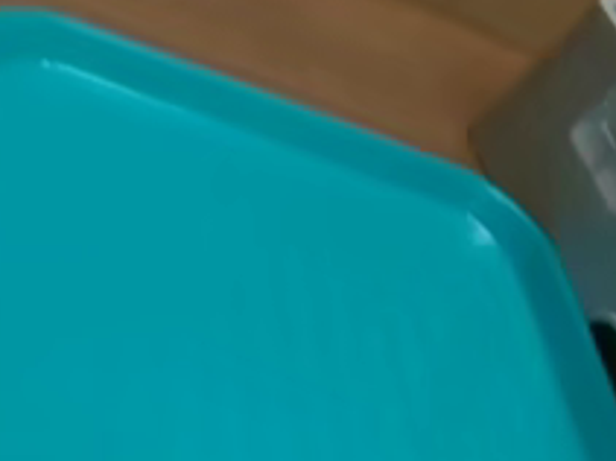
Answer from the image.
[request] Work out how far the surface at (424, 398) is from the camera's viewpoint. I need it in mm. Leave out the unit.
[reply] 381
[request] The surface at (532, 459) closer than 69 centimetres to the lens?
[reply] yes
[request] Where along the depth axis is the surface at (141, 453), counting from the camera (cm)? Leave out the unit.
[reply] 29.0
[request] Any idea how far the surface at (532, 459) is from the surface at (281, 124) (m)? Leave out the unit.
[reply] 0.179
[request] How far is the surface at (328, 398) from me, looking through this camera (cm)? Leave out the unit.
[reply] 35.1
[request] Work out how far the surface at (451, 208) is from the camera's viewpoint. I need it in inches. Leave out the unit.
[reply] 19.1
